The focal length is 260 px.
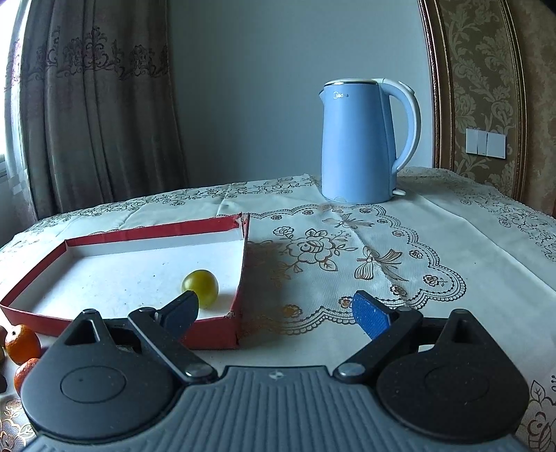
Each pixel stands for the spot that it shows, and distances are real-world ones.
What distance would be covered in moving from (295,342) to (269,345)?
0.02 meters

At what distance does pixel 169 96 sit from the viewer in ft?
3.87

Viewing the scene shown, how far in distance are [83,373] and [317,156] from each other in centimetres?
117.6

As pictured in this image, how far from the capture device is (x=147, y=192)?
117.9cm

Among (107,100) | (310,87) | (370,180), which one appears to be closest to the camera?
(370,180)

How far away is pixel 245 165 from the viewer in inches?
48.85

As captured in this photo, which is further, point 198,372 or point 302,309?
point 302,309

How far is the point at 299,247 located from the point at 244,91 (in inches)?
41.35

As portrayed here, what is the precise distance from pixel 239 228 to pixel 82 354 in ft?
0.96

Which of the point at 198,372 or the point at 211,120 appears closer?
the point at 198,372

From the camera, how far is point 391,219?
37.9cm

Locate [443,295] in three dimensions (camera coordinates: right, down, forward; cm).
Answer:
(16.3, 6.2, 21.1)

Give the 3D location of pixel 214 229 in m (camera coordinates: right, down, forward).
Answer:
(-0.082, -0.003, 0.342)

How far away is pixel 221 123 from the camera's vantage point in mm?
1187

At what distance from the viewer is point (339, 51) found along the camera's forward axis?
0.91m

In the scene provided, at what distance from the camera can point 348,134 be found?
0.43m

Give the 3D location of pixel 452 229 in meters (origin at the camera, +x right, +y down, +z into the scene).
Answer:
(0.265, -0.004, 0.326)

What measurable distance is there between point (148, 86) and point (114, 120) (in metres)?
0.33

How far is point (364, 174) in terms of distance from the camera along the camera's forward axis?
17.21 inches

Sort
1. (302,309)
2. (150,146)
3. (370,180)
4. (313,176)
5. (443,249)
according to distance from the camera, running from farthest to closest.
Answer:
(150,146) > (313,176) > (370,180) > (443,249) > (302,309)

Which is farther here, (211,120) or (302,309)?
(211,120)

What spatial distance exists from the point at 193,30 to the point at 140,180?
856 mm

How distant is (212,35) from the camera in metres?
1.01
